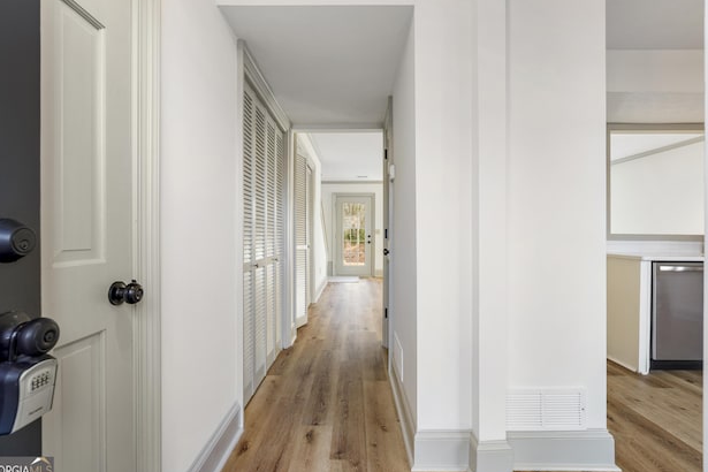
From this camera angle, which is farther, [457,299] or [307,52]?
[307,52]

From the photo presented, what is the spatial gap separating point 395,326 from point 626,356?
6.50 feet

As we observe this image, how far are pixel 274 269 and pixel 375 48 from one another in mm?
1923

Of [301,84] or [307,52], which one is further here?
[301,84]

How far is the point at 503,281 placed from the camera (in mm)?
1551

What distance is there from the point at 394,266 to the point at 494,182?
118 cm

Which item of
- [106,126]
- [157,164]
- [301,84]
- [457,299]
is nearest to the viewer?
[106,126]

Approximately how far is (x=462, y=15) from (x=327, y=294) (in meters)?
5.47

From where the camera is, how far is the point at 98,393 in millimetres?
963

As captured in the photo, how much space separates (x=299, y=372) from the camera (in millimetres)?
2804

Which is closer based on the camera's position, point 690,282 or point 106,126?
point 106,126

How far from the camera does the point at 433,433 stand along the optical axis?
1.62 metres

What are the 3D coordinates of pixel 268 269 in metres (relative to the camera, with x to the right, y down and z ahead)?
(-0.70, 0.28, 2.90)

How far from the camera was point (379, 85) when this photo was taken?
263cm

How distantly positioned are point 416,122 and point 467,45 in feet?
1.37

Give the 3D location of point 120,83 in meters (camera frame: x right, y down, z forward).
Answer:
(-0.70, -0.45, 1.04)

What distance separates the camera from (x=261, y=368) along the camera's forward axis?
103 inches

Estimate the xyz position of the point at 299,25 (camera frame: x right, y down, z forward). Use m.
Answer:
(-0.28, -1.10, 1.85)

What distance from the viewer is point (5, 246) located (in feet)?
1.73

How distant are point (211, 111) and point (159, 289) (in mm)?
873

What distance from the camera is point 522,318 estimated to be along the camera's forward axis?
5.45 ft

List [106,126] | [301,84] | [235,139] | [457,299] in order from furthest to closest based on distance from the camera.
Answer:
[301,84] → [235,139] → [457,299] → [106,126]

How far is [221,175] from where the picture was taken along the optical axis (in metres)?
1.75
